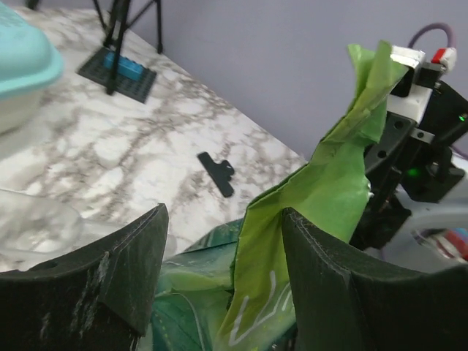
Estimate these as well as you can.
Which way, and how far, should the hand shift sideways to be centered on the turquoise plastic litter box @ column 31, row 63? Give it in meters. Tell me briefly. Best guess: 0.220 metres to the left.
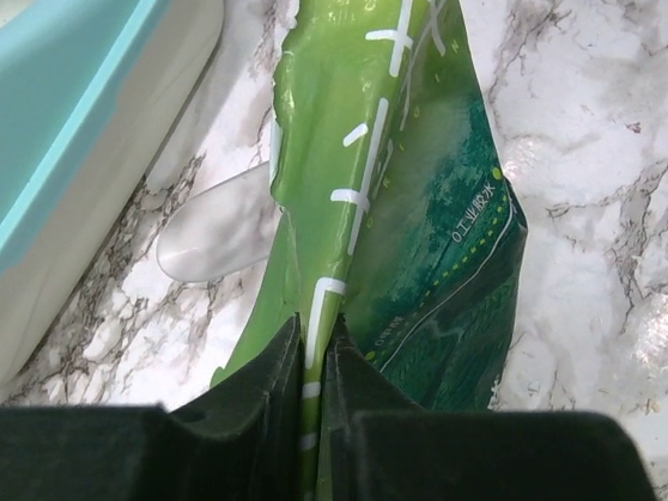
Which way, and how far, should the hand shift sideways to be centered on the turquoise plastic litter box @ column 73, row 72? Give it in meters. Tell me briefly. Best guess: 0.154 metres to the left.
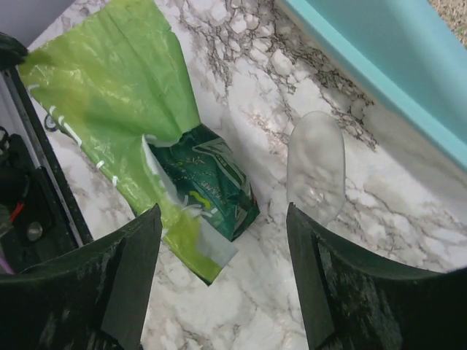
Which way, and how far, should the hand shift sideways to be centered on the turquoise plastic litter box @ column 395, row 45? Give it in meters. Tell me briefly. Best guess: 0.129 metres to the right.
